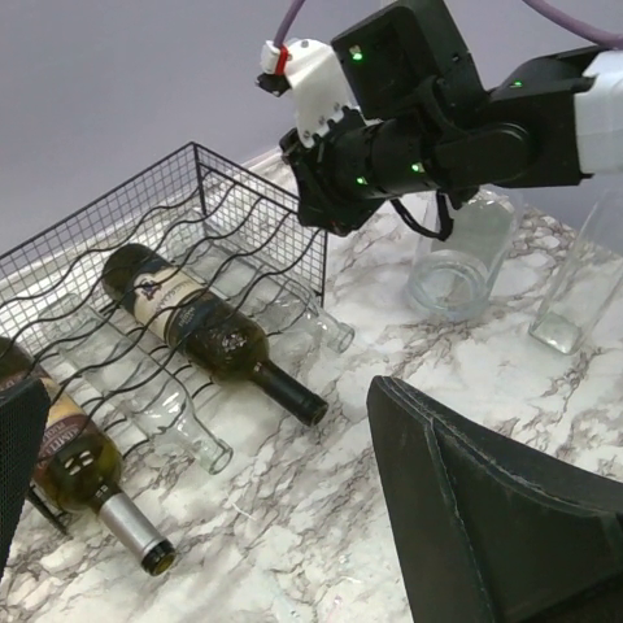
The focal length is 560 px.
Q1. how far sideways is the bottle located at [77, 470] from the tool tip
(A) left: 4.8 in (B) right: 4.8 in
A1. A

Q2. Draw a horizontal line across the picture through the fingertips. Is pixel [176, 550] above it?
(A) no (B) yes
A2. A

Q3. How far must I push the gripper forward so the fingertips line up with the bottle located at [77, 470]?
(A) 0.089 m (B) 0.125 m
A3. B

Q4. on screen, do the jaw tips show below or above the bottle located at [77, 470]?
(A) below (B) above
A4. B

